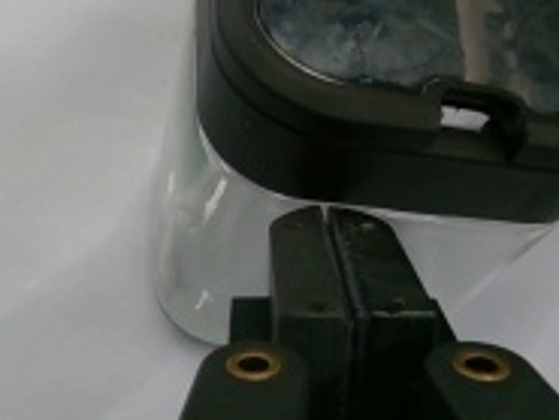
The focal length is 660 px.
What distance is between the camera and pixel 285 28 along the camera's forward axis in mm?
94

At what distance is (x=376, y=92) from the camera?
0.092 m

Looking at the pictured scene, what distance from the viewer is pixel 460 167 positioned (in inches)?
3.81

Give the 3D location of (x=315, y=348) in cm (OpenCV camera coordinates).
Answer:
(0.4, 1.7, 7.7)

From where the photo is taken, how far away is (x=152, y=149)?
0.185 meters

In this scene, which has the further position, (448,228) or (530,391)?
(448,228)

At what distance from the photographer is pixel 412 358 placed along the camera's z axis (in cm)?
7.8

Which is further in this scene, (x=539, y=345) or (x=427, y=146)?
(x=539, y=345)

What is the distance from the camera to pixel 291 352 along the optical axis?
0.075 m

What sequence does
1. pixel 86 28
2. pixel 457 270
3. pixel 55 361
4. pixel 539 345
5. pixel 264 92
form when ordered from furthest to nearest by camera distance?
pixel 86 28, pixel 539 345, pixel 55 361, pixel 457 270, pixel 264 92

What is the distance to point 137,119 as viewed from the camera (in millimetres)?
190

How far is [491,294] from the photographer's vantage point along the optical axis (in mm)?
186

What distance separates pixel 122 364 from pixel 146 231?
0.037 meters

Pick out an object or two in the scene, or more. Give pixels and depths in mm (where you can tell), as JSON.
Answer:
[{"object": "clear wall", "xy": [216, 246]}, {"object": "lid", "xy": [421, 28], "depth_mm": 102}]

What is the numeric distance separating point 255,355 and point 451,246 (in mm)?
43

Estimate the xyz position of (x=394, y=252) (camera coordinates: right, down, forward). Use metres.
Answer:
(0.015, 0.006, 0.087)

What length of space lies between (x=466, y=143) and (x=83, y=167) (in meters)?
0.112
